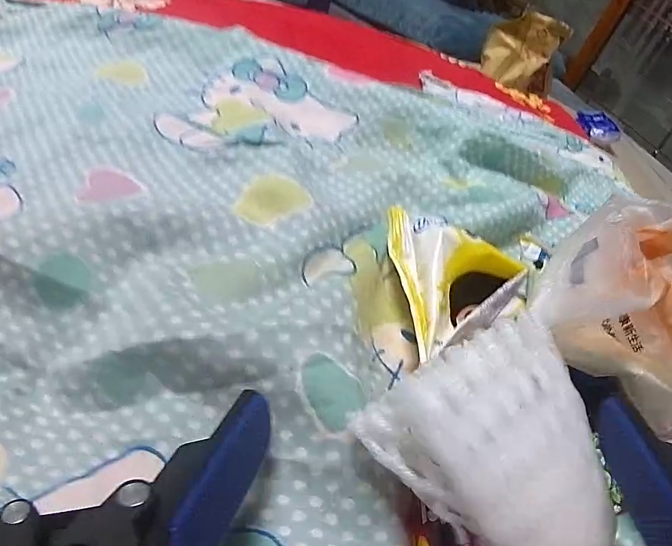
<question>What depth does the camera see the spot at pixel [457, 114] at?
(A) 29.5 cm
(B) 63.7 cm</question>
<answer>A</answer>
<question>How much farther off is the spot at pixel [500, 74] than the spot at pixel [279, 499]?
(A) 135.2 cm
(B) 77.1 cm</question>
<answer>B</answer>
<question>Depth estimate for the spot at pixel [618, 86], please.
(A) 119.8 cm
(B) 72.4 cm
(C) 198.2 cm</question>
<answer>C</answer>
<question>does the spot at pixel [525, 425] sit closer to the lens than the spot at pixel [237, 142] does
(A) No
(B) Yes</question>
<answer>B</answer>
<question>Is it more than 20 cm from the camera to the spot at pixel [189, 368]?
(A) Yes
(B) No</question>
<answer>B</answer>
